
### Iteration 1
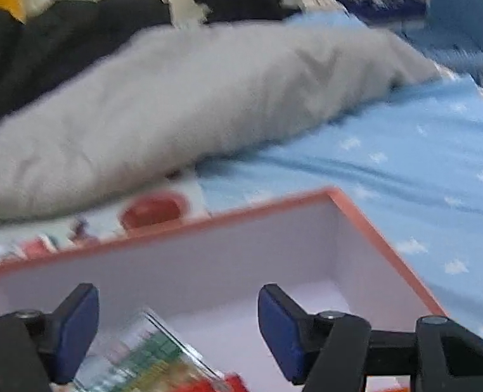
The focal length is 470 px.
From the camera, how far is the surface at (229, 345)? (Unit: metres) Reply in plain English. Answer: It's roughly 0.443 m from the lens.

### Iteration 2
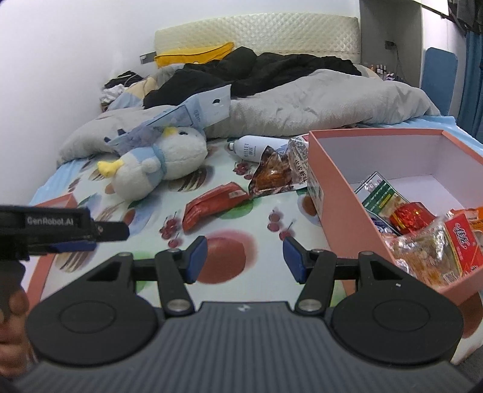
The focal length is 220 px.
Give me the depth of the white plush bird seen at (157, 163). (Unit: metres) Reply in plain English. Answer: That's 0.411 m.
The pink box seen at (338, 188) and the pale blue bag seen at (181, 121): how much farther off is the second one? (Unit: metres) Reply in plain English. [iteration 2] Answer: By about 0.217 m.

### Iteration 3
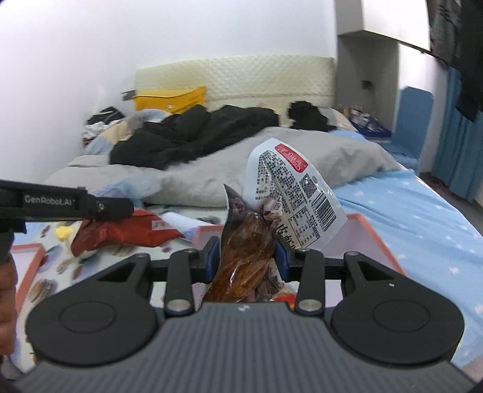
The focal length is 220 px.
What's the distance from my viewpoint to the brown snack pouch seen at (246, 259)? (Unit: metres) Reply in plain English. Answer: About 0.118 m from the camera.
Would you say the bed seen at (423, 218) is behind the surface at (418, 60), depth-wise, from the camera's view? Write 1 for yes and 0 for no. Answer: 0
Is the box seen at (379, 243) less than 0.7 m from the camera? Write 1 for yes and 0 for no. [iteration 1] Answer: 1
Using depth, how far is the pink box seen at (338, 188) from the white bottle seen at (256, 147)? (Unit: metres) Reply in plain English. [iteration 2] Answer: They're about 0.261 m apart.
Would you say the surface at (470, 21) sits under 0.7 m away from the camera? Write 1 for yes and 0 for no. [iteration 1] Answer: 0
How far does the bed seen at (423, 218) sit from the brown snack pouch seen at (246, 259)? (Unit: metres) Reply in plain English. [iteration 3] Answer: Straight line: 0.707 m.
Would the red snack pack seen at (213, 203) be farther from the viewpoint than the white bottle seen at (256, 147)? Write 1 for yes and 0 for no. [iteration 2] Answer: 0
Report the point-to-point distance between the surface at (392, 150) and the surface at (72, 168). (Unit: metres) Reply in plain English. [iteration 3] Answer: About 2.079 m, straight-line.
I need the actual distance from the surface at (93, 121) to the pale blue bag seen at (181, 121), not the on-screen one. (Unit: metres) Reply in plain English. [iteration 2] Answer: The distance is about 0.608 m.
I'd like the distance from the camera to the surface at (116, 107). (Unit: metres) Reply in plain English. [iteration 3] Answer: 1.924 m or so.
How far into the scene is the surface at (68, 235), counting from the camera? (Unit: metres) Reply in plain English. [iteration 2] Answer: 0.119 m or so.
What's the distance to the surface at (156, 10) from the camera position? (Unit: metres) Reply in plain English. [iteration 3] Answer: I'd estimate 1.487 m.
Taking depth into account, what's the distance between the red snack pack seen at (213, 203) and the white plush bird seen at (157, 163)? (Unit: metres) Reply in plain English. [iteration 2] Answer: About 0.143 m apart.
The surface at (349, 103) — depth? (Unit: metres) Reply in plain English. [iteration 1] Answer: 0.801 m or so.
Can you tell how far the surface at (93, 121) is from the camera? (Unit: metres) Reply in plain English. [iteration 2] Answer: Looks like 0.766 m.
